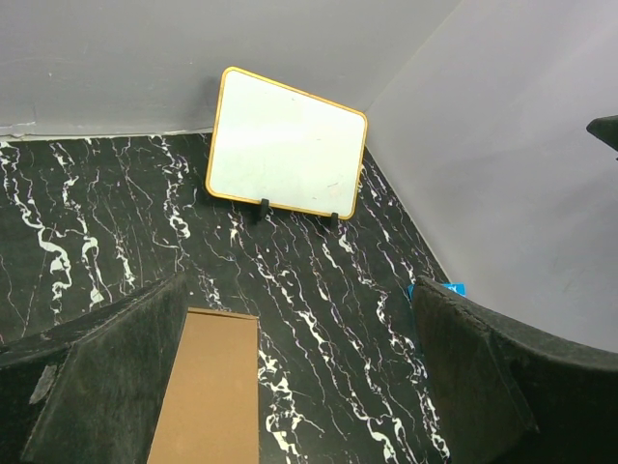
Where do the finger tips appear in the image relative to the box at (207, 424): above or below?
above
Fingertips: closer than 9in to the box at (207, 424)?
no
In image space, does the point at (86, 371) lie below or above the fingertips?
below
